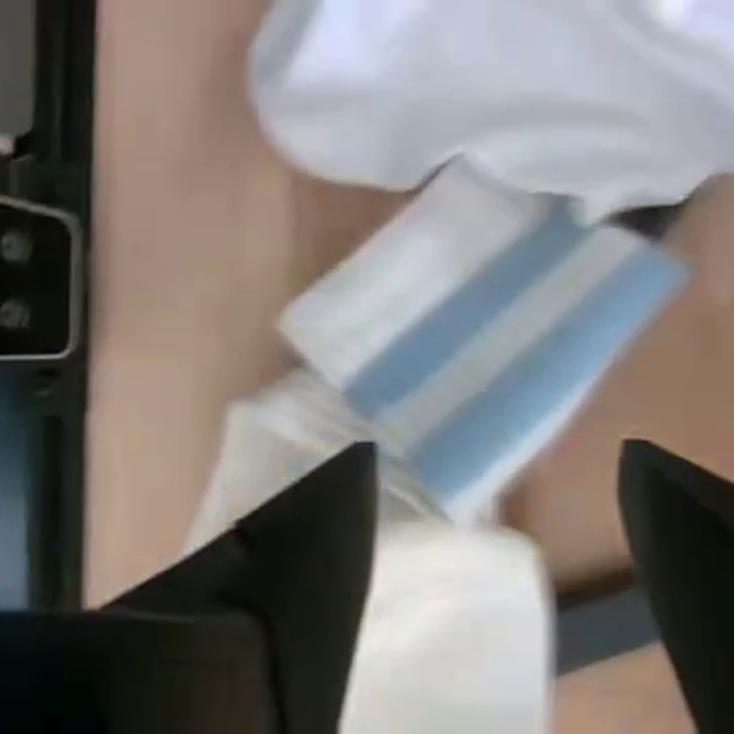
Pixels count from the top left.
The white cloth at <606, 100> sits 106 millimetres from the gripper's fingertips.
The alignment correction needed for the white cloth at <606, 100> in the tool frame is 28 millimetres to the right and 61 millimetres up.
